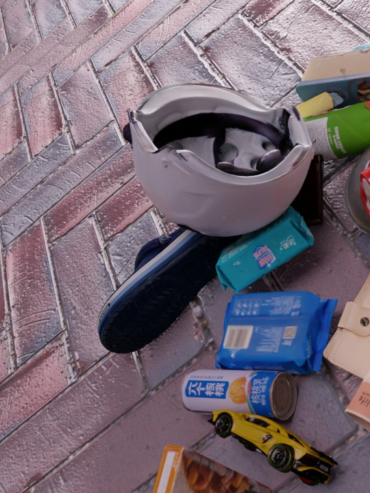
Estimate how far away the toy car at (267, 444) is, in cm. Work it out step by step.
Endpoints: (213, 412), (330, 480)
Physical size ≈ 14.2 cm
Apparent size = √((330 − 213)² + (480 − 412)²) = 135 px
Focal length ≈ 630 px
Depth = focal length × physical size / apparent size = 630 × 14.2 / 135 = 66.3 cm
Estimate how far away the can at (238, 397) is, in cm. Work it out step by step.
Endpoints: (180, 386), (297, 398)
Physical size ≈ 13.5 cm
Apparent size = √((297 − 180)² + (398 − 386)²) = 118 px
Depth = focal length × physical size / apparent size = 630 × 13.5 / 118 = 72.1 cm
